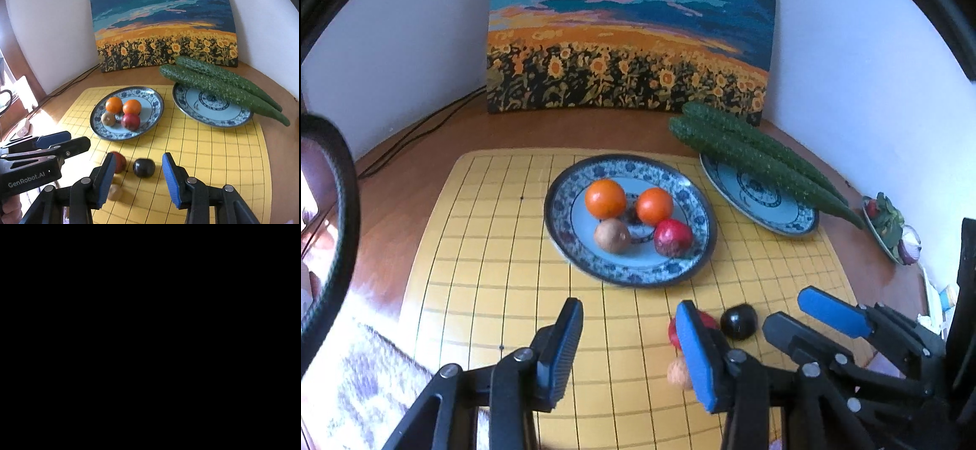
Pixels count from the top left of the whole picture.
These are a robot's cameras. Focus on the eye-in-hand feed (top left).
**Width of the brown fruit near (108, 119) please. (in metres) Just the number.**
0.029

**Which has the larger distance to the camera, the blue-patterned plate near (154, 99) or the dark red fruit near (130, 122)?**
blue-patterned plate

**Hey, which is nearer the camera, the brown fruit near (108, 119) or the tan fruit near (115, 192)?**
tan fruit

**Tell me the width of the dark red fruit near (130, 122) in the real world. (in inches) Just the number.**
1.2

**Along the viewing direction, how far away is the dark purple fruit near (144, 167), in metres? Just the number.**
0.152

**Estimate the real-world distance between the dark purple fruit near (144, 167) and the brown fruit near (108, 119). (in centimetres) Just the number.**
11.2

